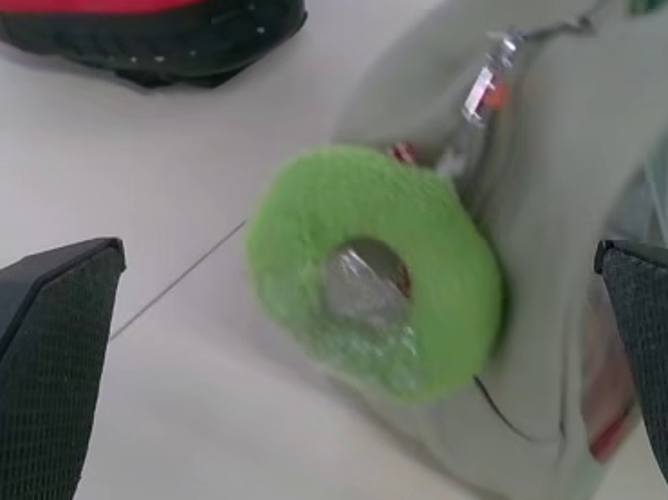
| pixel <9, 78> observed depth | 43.0 cm |
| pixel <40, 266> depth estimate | 8.3 cm |
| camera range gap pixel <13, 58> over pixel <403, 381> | 25.6 cm |
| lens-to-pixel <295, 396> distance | 29.0 cm |
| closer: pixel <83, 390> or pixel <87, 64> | pixel <83, 390> |
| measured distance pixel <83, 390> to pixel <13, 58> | 42.2 cm |
